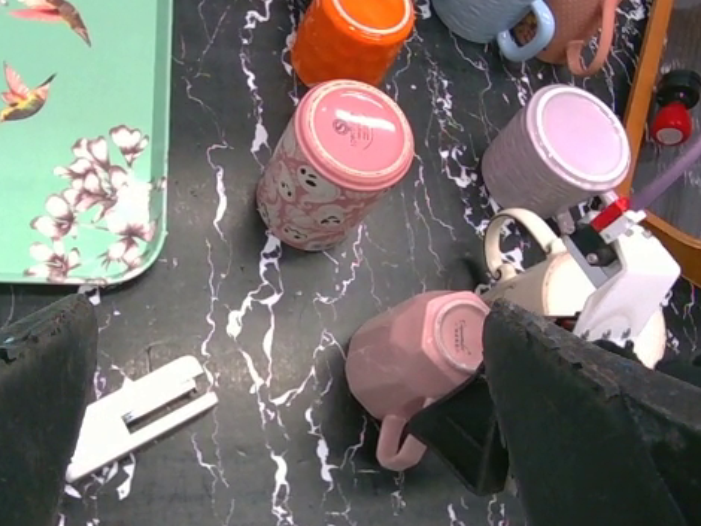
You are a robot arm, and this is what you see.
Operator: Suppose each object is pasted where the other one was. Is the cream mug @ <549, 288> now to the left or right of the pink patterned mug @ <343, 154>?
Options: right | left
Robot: left
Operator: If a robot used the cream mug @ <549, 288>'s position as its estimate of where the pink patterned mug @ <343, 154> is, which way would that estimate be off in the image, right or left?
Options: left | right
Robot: right
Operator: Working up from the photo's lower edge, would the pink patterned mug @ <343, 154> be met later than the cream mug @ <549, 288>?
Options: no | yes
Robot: yes
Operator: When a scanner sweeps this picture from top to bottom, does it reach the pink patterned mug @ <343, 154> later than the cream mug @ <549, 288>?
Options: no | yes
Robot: no
